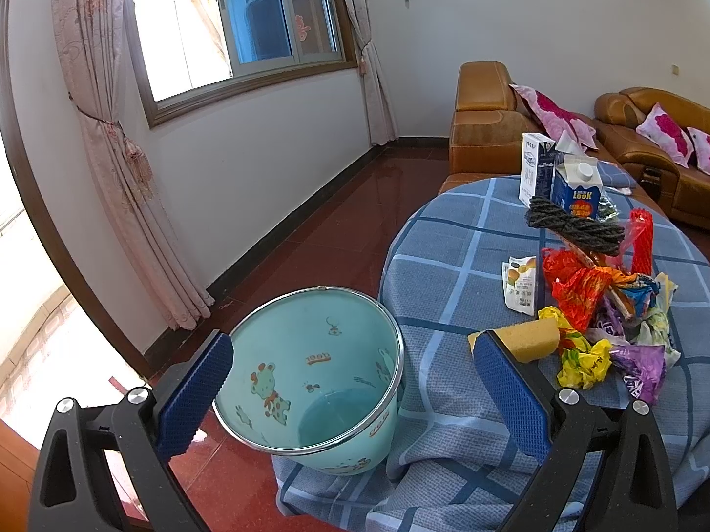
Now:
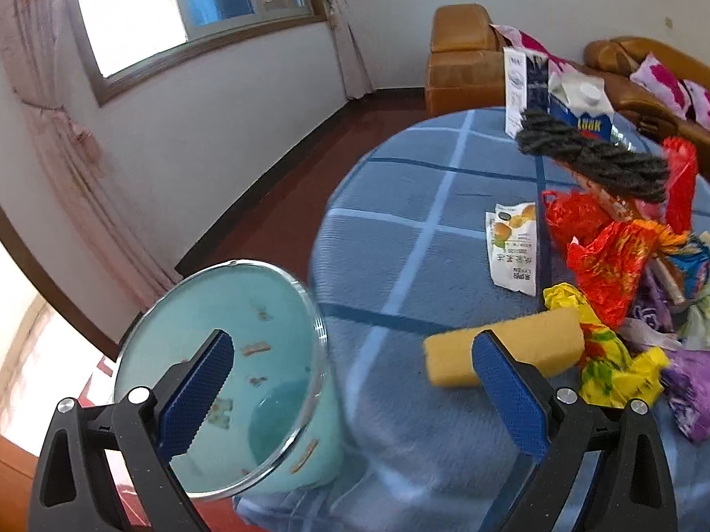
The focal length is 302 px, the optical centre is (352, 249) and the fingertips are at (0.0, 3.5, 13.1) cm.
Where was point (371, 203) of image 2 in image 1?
[423, 252]
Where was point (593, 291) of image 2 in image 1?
[567, 310]
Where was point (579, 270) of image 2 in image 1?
[559, 297]
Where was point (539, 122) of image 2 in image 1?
[540, 206]
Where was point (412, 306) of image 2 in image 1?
[457, 319]
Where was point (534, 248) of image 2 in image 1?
[534, 286]
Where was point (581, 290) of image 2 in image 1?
[561, 310]
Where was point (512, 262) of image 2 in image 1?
[519, 295]
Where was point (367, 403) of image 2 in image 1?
[434, 374]
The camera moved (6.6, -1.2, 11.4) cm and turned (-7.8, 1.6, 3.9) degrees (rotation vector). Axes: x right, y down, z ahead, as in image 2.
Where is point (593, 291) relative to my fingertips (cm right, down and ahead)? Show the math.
Match in image 1: (567, 310)
Lens distortion: too large to triangulate
Depth by eye ≈ 14.1 cm
Right of the camera ≈ 14.8 cm
Down from the camera ≈ 2.6 cm
Offset = (right, down, depth) - fingertips = (14.8, 2.6, 14.1) - (0.0, 3.5, 13.1) = (14.8, -0.9, 1.0) cm
Would the fingertips close on that exact spot? no
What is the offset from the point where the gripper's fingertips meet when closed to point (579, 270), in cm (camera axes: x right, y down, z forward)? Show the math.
Match in image 1: (559, 297)
Lens distortion: too large to triangulate
Depth by eye ≈ 14.3 cm
Right of the camera ≈ 13.6 cm
Down from the camera ≈ 1.2 cm
Offset = (right, down, depth) - fingertips = (13.6, 1.2, 14.3) - (0.0, 3.5, 13.1) = (13.6, -2.3, 1.2) cm
Would the fingertips close on that exact spot? no
